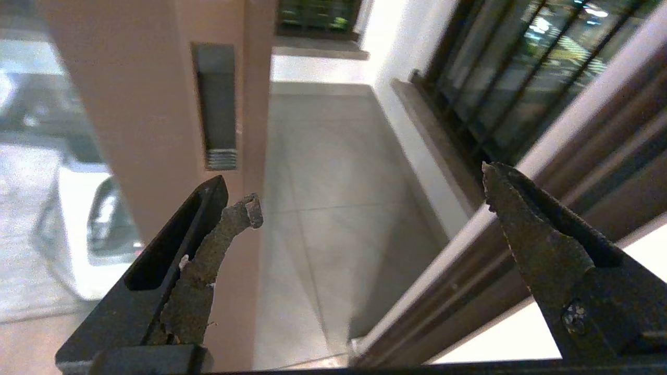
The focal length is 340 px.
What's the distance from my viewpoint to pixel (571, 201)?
Close to 381 millimeters.
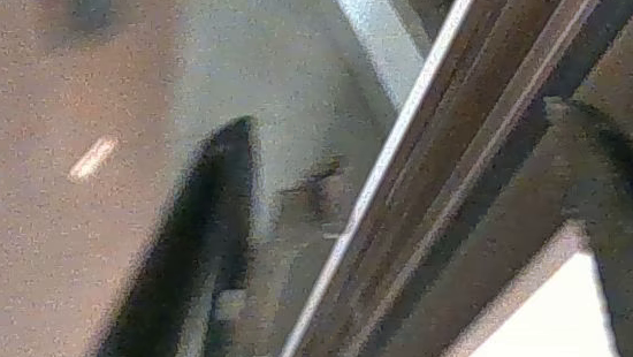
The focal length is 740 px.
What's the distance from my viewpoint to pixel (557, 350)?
Close to 438 millimeters.
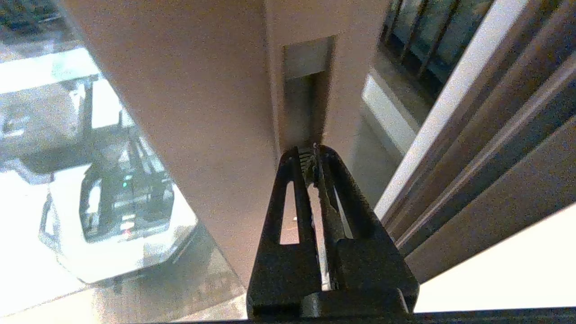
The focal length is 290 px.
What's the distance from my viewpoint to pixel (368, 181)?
Close to 1364 millimeters.
